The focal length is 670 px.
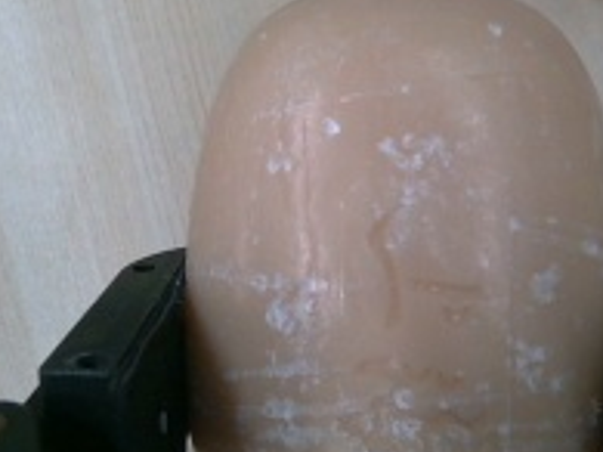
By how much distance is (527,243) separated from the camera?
2.82 inches

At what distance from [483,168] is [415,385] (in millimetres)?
24

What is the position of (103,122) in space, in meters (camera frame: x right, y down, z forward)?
(-0.046, -0.024, 0.159)

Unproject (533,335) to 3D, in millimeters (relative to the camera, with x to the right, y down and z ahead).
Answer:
(25, 12, 71)

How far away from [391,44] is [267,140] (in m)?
0.02

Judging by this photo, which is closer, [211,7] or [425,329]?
[425,329]

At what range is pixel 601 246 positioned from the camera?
7.6cm

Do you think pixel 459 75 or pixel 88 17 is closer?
pixel 459 75

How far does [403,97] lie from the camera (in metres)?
0.07

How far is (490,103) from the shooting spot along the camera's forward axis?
0.07 meters

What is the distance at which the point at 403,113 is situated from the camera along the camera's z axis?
7.1cm

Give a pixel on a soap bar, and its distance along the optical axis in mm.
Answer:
[403,292], 70 mm

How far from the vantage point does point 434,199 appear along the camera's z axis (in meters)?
0.07

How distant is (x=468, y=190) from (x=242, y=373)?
0.104 ft

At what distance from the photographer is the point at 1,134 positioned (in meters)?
0.16

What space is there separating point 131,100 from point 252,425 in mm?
105

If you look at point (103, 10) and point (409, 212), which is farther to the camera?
point (103, 10)

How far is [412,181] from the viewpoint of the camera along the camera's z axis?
7.1cm
